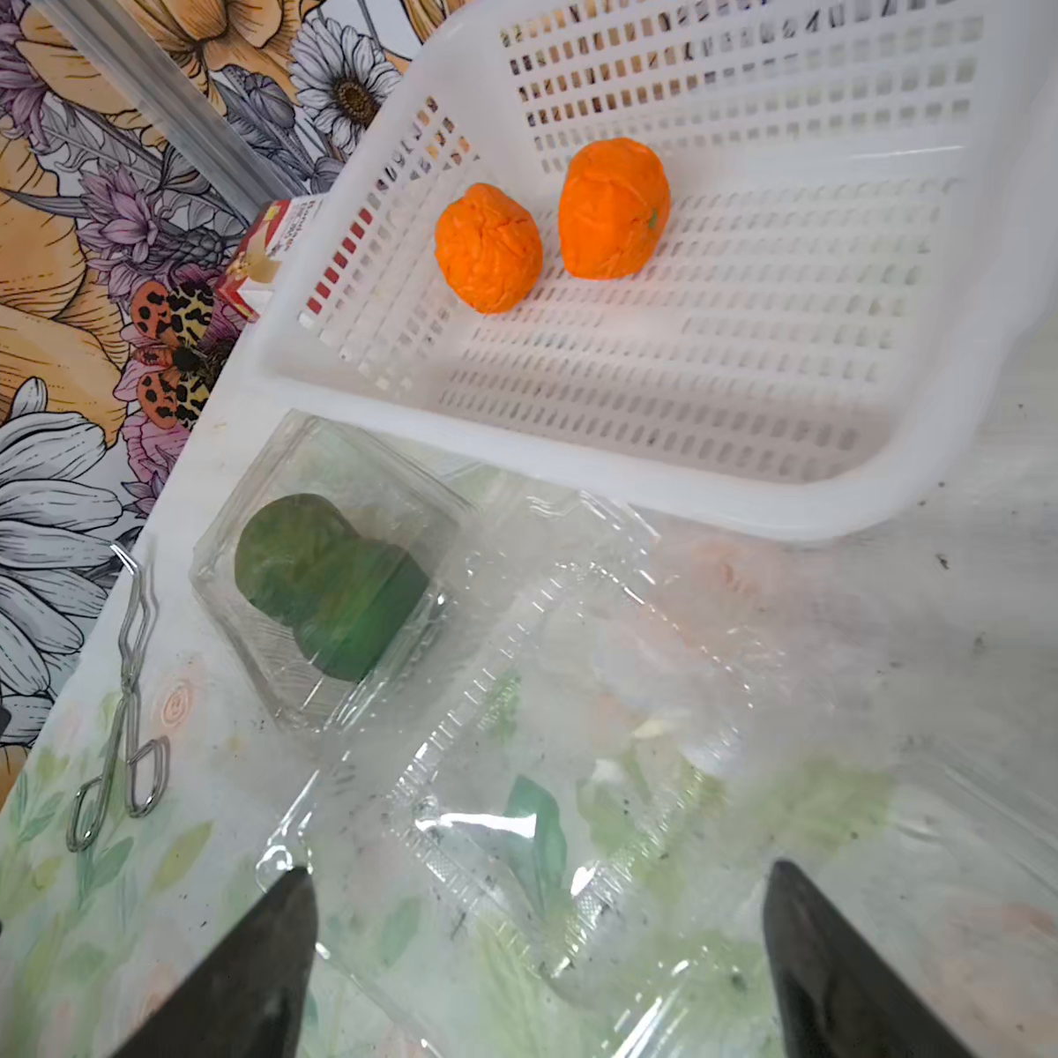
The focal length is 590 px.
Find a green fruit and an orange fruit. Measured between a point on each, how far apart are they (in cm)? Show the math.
Green fruit: at (370, 582), depth ≈ 29.4 cm
Orange fruit: at (488, 244), depth ≈ 35.6 cm
Difference across the image ≈ 19.4 cm
Depth difference = 35.6 − 29.4 = 6.2 cm
Total distance = √(difference across the image² + depth difference²) = √(19.4² + 6.2²) = 20.4 cm
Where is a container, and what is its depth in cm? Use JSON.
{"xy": [335, 674], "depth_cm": 30.3}
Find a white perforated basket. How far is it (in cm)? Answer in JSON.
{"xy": [758, 387], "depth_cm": 28.3}
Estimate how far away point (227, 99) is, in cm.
61.2
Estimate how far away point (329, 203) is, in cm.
36.9
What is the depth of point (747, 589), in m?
0.251
